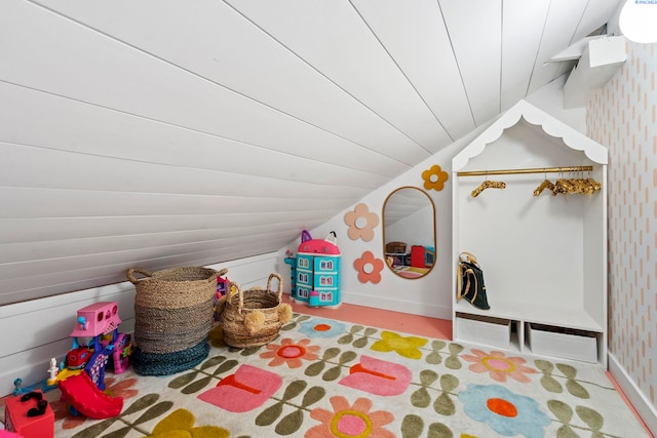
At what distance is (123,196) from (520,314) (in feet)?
7.83

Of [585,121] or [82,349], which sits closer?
[82,349]

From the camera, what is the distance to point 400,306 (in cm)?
275

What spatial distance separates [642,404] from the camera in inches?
52.8

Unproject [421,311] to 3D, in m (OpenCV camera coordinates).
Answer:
(0.83, 0.83, 2.65)

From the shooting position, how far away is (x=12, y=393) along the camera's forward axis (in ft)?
5.10

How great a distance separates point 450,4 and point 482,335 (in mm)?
1986

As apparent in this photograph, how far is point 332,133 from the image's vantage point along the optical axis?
1.49m

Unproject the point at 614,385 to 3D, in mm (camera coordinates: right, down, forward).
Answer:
(1531, 890, 1583)

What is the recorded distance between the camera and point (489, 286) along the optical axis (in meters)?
2.38

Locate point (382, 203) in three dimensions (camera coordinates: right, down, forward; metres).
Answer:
(0.51, -0.15, 2.82)

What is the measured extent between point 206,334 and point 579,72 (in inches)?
112

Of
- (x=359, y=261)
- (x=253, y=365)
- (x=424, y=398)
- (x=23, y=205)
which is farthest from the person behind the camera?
(x=359, y=261)

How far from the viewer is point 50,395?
1.55 metres

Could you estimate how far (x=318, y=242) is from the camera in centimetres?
289

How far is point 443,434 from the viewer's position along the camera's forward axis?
49.4 inches

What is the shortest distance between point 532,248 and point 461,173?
77 centimetres

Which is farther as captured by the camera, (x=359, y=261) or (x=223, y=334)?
(x=359, y=261)

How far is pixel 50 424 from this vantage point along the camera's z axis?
112 centimetres

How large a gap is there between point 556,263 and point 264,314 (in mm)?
2145

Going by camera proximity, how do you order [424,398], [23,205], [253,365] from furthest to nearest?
[253,365], [424,398], [23,205]

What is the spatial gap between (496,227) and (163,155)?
232cm

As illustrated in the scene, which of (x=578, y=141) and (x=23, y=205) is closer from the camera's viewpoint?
(x=23, y=205)
